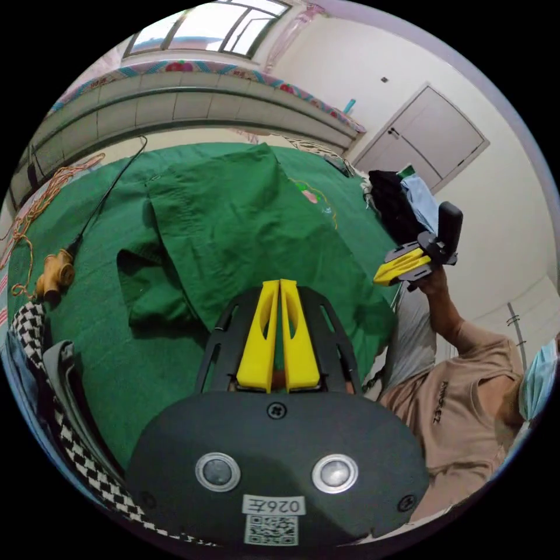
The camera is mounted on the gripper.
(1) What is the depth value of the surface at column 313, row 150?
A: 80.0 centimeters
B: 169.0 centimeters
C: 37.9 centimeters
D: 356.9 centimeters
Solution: A
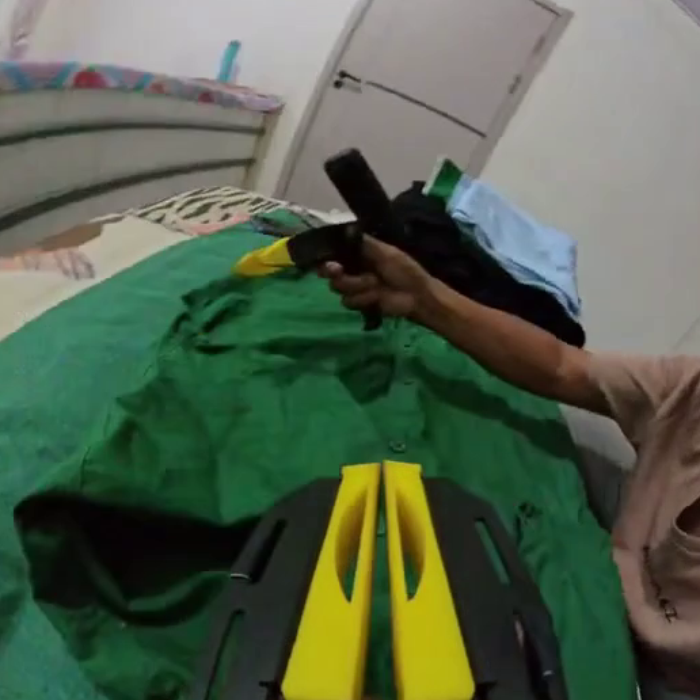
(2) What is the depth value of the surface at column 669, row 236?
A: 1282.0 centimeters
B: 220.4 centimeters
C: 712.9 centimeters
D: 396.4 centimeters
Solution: B
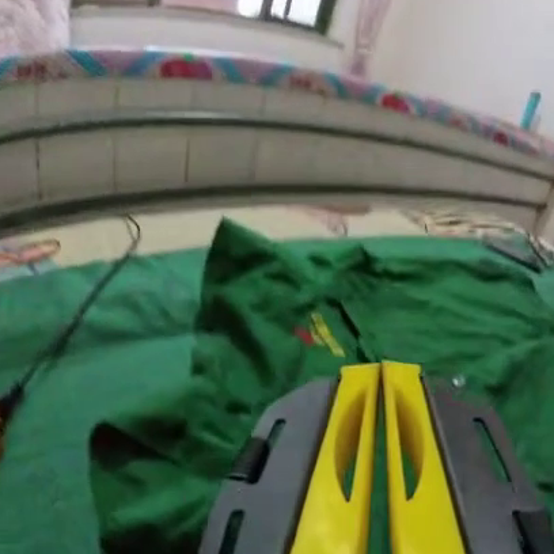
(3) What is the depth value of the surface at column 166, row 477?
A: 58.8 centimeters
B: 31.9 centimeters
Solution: B
